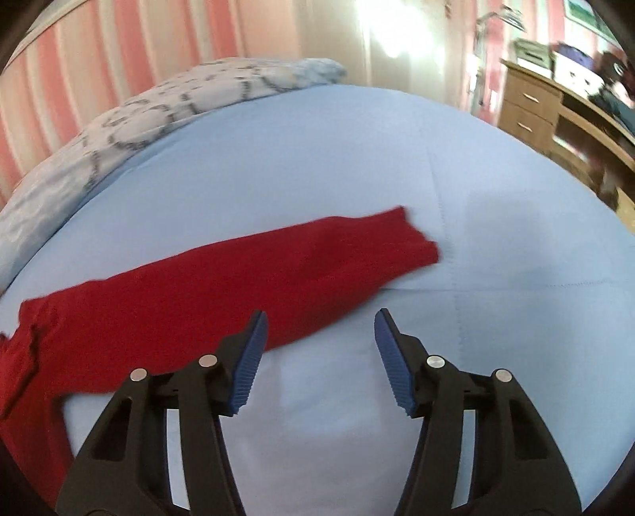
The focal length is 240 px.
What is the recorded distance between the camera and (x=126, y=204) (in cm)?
30.3

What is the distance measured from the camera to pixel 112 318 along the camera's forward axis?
0.530ft

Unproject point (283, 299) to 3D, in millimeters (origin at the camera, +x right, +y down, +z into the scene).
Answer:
(-23, 31, 162)

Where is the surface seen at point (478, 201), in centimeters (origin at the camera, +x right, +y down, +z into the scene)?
(16.8, -5.6, 21.5)

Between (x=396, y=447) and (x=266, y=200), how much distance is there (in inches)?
9.44

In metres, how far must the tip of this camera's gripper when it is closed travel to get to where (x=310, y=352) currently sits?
0.027

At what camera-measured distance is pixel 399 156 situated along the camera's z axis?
0.929 feet

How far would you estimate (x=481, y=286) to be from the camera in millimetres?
155

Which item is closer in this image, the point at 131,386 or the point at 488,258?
the point at 131,386

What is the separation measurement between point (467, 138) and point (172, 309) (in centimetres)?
45.2

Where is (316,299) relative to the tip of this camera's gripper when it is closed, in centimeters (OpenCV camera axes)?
(-0.2, -0.7, 2.8)

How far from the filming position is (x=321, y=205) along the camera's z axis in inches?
9.17

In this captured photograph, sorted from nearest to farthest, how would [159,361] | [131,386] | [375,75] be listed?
[131,386] < [159,361] < [375,75]

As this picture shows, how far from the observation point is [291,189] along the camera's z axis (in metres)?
0.254

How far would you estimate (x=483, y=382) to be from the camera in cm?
6.5

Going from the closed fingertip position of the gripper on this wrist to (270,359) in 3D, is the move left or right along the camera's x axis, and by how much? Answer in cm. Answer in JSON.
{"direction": "left", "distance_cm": 3.0}

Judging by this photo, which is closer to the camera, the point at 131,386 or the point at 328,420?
the point at 131,386

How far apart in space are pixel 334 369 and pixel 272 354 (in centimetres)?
4.0

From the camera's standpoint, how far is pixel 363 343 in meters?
0.142

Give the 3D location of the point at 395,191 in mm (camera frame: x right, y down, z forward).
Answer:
(79, -64, 236)

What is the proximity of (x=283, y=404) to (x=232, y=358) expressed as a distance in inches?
2.55

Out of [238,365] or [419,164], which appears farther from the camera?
[419,164]

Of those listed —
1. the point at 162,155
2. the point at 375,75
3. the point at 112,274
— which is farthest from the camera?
the point at 375,75

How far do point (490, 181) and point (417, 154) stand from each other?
0.102 meters

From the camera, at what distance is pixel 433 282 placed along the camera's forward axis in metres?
0.163

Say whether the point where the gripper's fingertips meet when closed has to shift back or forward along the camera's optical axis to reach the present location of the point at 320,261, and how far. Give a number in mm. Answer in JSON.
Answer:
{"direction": "forward", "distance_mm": 49}

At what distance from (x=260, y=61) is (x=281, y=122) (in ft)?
1.644
